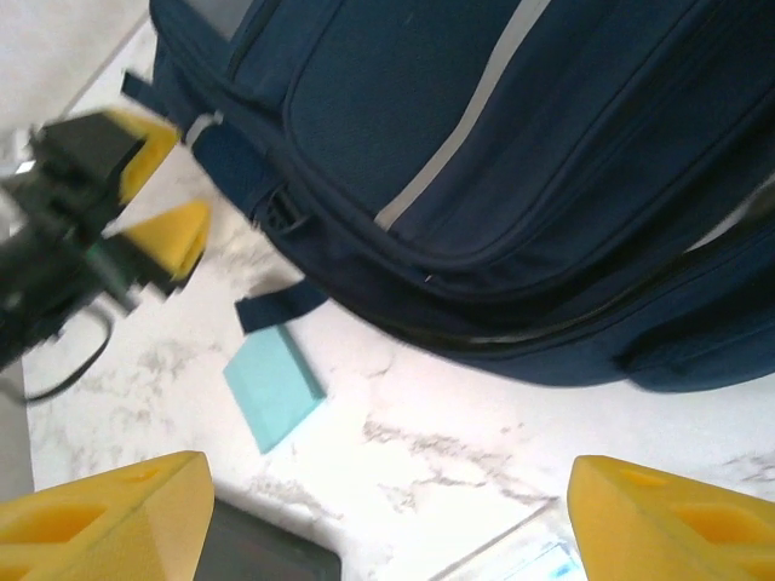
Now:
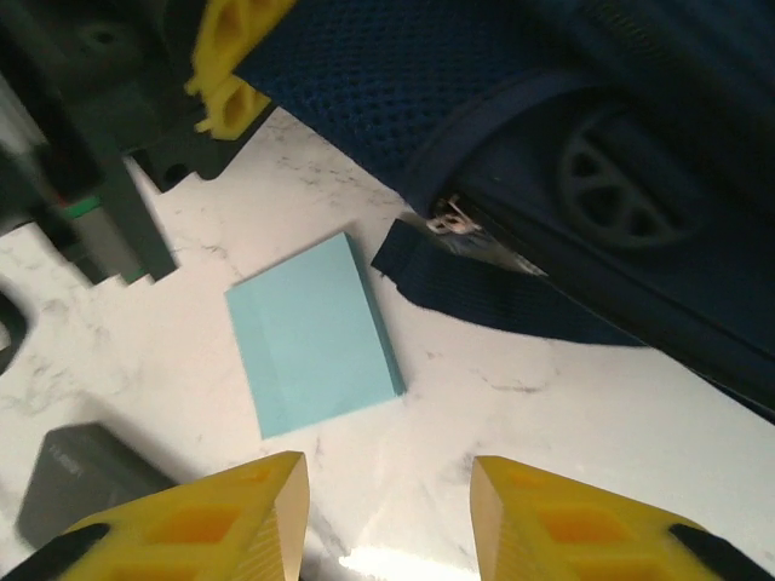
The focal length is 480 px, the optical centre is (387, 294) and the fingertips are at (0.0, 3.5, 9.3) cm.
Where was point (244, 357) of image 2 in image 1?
[240, 407]
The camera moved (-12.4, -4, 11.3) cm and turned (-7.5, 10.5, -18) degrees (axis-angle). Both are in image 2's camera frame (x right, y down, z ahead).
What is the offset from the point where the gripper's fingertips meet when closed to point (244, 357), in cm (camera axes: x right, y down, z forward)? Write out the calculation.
Same point in image 1: (240, 407)
Lens distortion: small
Corrected for the turn = (240, 407) rotated by (7.5, -10.5, 18) degrees = (121, 282)
Disparity in x = 121 - 244 = -123 px
Pixels from centre = 121 - 387 = -266 px
Depth = (focal length × move right - pixels from centre × move ahead) / disparity = (480 × (-12.4) - (-266) × 11.3) / (-123) = (-5952 - (-3005.8)) / (-123) = -2946.2 / (-123) = 24.0 cm
Right of the camera = (x - centre x) × depth / focal length = (244 - 387) × 24.0 / 480 = -7.2 cm
Down from the camera = (y - centre y) × depth / focal length = (357 - 294) × 24.0 / 480 = 3.1 cm
From the fingertips = (right, down, depth) - fingertips = (-7.2, 3.1, 24.0) - (0.0, 3.5, 9.3) = (-7.2, -0.4, 14.7) cm
Would the fingertips close on that exact spot? no
